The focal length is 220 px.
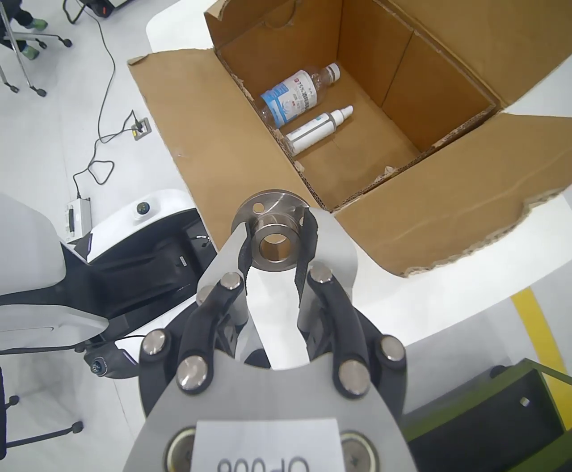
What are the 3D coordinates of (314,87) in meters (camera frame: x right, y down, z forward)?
(0.061, -0.252, 0.376)

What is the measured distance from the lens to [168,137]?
0.225 metres

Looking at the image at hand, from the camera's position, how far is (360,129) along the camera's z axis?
40.3 centimetres

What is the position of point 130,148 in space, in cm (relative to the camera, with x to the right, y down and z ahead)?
(-89.5, -47.6, 124.3)

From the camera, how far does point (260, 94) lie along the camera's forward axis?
15.68 inches

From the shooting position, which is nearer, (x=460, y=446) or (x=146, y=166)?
(x=460, y=446)

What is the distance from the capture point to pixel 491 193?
155mm

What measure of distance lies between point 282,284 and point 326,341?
333 mm

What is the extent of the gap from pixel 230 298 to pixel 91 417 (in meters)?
1.740

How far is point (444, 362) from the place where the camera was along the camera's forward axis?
2.752ft

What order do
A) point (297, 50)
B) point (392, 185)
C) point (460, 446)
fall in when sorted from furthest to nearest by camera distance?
point (460, 446) > point (297, 50) > point (392, 185)

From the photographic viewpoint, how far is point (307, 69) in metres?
0.396

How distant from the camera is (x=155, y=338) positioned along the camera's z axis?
0.224ft

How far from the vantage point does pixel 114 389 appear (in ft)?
3.480

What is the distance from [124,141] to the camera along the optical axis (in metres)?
1.254

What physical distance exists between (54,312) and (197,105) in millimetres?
481

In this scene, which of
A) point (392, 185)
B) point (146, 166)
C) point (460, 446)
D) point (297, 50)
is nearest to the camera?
point (392, 185)

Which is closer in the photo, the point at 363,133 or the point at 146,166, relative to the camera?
the point at 363,133

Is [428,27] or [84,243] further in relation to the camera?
[84,243]

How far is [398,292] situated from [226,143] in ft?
1.161

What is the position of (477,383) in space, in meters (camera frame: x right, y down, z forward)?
(0.812, 0.637, 0.791)

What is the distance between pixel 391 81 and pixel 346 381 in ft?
1.403
